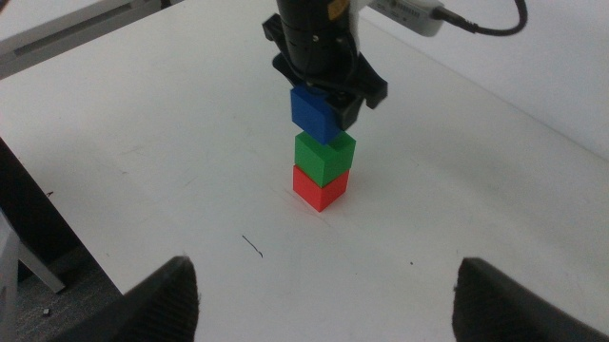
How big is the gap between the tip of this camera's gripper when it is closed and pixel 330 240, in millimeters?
410

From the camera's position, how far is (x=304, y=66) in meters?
0.354

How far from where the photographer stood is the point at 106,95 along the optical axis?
2.145 feet

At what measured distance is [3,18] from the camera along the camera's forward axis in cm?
74.3

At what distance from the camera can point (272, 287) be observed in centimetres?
48.6

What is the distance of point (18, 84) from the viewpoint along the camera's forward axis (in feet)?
2.173

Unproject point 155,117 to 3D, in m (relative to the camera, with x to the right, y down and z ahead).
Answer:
(-0.218, -0.077, 0.631)

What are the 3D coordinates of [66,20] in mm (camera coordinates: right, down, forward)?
(-420, -264, 761)

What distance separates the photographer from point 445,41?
2.397 ft

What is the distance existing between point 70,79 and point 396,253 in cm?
55.3

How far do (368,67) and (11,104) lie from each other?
0.559 m

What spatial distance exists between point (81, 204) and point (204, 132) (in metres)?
0.183

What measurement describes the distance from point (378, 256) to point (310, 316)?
0.357 ft

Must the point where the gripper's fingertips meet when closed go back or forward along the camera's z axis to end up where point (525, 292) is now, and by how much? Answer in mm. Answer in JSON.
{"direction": "back", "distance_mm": 23}

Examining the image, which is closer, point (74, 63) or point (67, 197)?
point (67, 197)

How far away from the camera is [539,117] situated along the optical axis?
68.0cm

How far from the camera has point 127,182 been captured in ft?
1.842

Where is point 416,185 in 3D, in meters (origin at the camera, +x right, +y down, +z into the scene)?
(0.150, 0.021, 0.581)

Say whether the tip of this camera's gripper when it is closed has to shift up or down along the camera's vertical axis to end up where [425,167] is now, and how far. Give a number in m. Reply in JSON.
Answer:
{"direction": "up", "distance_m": 0.035}

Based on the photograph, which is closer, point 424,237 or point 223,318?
point 223,318

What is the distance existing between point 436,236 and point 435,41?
37.4cm

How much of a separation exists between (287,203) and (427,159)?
0.212 meters

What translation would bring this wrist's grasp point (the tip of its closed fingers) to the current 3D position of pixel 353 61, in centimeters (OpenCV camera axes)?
(3.3, -11.9, 22.9)

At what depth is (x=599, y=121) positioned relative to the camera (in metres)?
0.612

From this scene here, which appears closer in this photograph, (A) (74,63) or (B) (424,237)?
(B) (424,237)

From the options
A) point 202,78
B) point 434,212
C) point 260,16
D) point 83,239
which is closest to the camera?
point 83,239

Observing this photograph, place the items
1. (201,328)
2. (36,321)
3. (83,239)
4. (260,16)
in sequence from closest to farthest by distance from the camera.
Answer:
(201,328)
(83,239)
(260,16)
(36,321)
